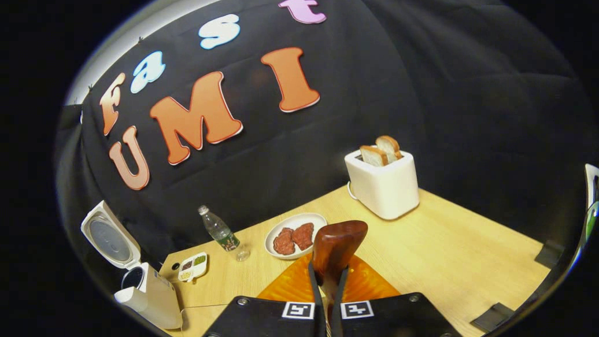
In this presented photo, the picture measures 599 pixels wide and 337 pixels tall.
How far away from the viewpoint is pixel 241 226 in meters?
0.78

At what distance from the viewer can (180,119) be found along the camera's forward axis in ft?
2.03

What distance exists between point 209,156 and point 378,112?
2.419 ft

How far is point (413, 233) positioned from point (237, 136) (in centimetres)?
67.4

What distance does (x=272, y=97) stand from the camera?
0.66 m

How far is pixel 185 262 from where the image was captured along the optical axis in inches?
22.49

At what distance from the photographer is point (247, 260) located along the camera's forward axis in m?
0.49

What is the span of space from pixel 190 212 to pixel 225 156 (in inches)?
13.90

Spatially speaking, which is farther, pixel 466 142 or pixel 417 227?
pixel 466 142

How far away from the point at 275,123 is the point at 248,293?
0.64m

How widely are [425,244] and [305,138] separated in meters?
0.58

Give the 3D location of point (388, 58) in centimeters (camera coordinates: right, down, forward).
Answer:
(39.3, -59.5, 64.2)

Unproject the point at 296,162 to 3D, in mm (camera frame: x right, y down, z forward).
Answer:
(-11, -26, 732)

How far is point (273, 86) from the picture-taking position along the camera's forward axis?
25.30 inches

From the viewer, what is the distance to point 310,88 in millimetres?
661

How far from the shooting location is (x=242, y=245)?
51.7cm

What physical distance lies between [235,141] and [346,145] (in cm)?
44.6

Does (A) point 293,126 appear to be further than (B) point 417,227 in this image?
Yes

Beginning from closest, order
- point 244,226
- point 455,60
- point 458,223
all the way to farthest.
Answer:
1. point 458,223
2. point 455,60
3. point 244,226

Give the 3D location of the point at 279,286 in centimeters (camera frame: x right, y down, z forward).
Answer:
(-1.4, 7.5, 8.5)

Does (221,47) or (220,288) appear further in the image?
(221,47)

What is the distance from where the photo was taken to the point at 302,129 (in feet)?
2.30

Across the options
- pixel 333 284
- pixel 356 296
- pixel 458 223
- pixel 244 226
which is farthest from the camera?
pixel 244 226
